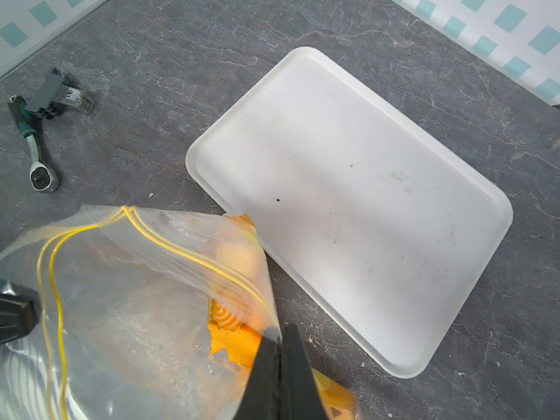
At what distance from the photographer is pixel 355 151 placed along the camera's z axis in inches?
14.36

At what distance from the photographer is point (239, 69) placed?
39.8 cm

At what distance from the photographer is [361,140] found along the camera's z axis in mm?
370

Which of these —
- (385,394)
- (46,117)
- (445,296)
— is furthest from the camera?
(46,117)

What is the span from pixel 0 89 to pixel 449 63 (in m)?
0.710

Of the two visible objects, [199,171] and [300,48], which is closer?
[199,171]

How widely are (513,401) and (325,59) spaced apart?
48.1 centimetres

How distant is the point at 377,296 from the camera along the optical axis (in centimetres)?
31.9

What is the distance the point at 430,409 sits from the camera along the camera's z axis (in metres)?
0.293

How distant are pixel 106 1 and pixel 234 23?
241 millimetres

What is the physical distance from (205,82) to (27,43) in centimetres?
34.9

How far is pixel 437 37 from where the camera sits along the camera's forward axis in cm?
43.0

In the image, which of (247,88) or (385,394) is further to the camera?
(247,88)

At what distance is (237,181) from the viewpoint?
1.140 feet

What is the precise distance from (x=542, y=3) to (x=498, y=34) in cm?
5.7

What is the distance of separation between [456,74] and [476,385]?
41.6 centimetres

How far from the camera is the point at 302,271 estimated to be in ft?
1.055

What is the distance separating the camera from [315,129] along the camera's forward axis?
1.220 feet

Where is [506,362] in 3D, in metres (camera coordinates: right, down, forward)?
(0.268, 0.168, 0.308)

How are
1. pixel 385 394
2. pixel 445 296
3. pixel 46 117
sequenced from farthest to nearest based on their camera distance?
pixel 46 117 > pixel 445 296 > pixel 385 394

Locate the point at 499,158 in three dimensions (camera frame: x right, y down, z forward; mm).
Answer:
(324, -71, 376)

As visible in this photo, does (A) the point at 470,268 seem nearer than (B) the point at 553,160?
Yes

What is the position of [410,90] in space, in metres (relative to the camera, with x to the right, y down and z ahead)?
(0.206, -0.178, 0.400)
